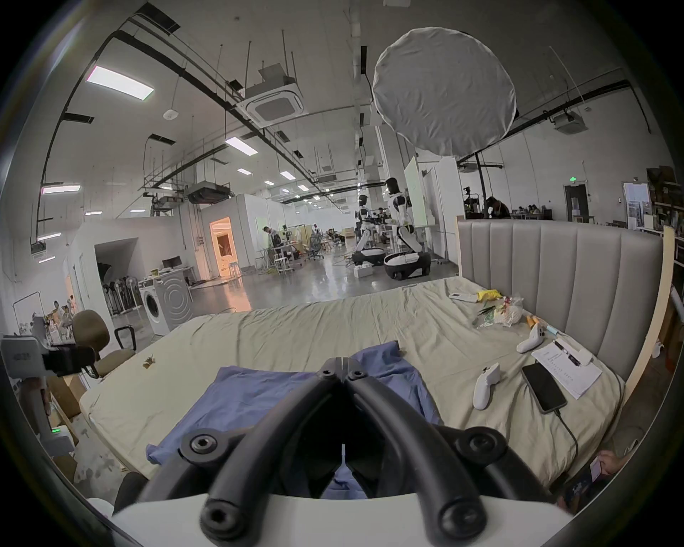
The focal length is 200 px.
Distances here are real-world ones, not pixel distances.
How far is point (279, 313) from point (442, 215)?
3.25 meters

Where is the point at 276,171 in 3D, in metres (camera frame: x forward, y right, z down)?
(7.208, -2.651, -4.099)

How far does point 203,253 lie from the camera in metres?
6.73

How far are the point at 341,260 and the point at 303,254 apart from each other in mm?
1884

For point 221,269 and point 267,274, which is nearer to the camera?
point 267,274

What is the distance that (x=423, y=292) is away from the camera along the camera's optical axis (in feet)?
3.42

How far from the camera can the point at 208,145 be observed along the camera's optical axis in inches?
195.42

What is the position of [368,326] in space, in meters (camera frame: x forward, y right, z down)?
(0.810, 0.107, 0.216)

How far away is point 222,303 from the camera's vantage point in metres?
3.74

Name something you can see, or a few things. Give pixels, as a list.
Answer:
- padded headboard [555, 266]
- phone [544, 386]

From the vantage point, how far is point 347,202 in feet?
24.31

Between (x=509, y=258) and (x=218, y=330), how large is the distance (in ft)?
4.84

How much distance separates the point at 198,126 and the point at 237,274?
517.0 centimetres

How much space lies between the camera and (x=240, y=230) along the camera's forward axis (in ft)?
22.41

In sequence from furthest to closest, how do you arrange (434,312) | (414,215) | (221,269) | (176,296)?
(221,269), (414,215), (176,296), (434,312)

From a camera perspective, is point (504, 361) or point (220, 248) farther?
point (220, 248)

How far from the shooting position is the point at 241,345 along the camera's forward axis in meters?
0.78

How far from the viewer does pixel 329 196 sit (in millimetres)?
7386
